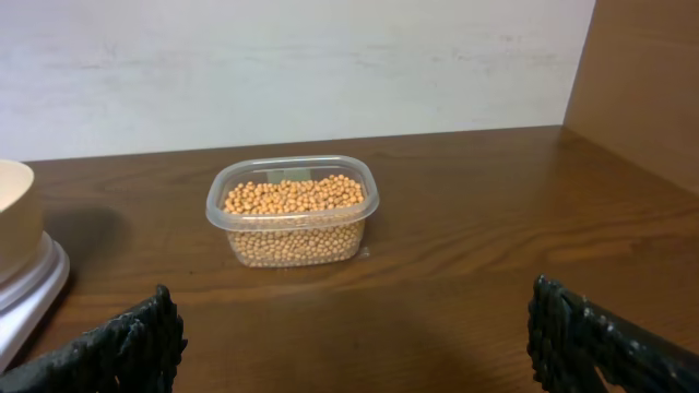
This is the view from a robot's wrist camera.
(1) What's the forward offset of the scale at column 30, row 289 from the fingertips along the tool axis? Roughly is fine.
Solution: 16 cm
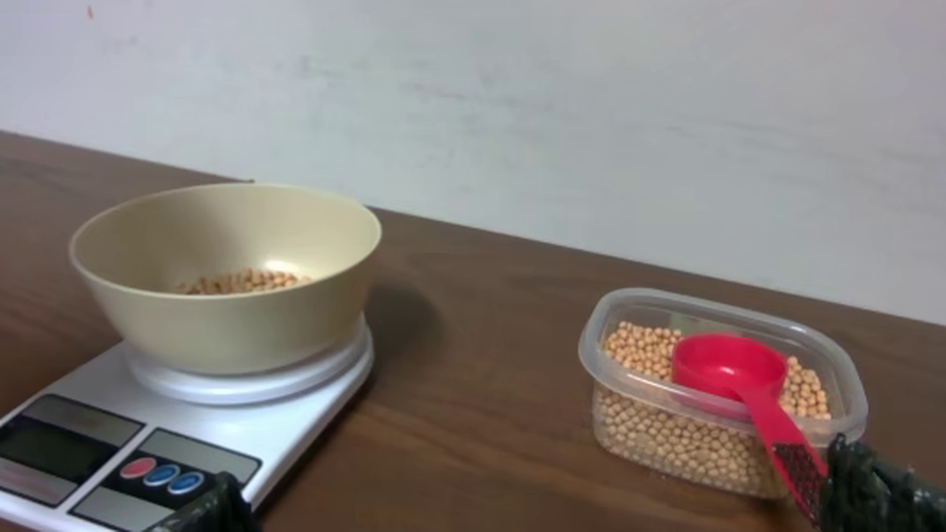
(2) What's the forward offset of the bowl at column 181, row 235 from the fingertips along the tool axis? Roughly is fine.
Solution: 30 cm
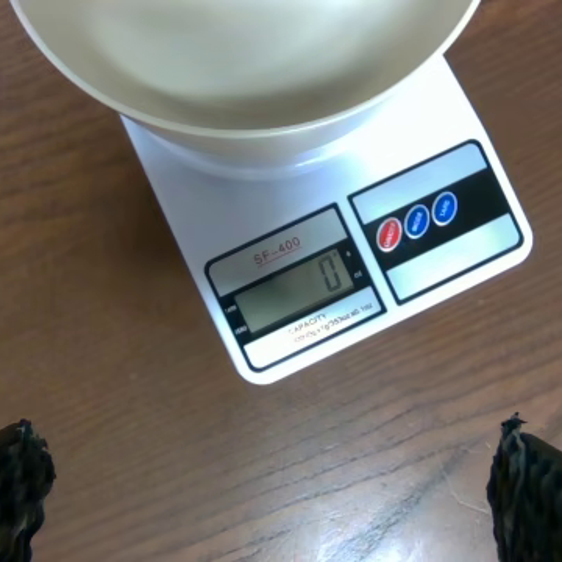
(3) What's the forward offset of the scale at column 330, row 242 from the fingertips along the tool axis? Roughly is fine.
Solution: 15 cm
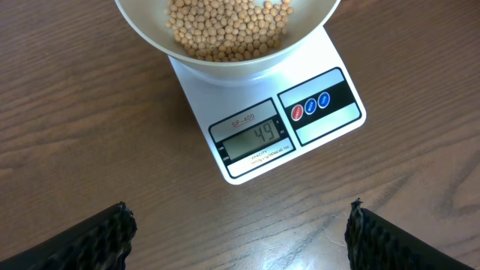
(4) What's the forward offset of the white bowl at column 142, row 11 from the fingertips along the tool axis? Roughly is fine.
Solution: 14 cm
